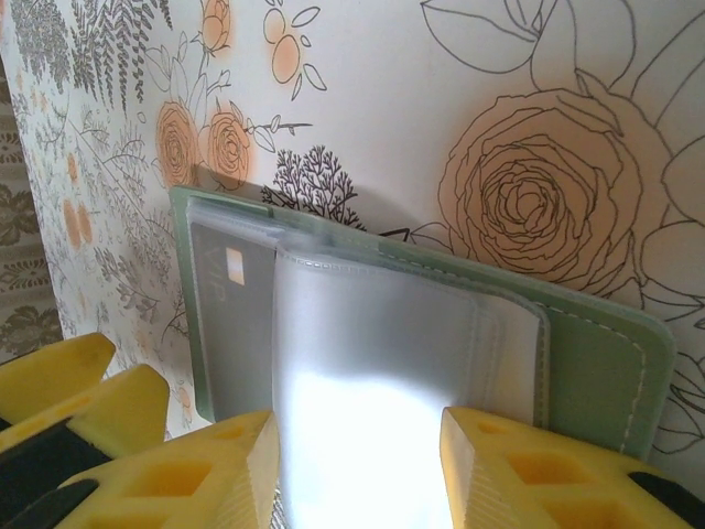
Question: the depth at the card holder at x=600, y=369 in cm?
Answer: 7 cm

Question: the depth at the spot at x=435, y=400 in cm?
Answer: 10 cm

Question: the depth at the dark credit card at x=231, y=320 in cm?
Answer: 14 cm

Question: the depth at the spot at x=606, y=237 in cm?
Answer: 7 cm

